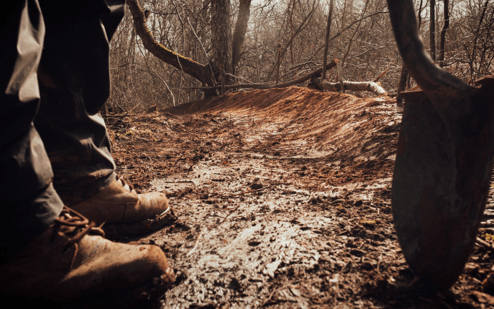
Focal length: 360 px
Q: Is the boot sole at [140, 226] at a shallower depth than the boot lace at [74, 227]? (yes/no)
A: No.
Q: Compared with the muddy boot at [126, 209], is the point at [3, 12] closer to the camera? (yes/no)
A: Yes.
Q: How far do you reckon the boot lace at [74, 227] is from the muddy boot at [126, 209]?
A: Approximately 5.8 inches.
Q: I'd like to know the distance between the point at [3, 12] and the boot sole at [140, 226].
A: Approximately 18.4 inches.
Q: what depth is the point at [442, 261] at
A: Approximately 22.5 inches.
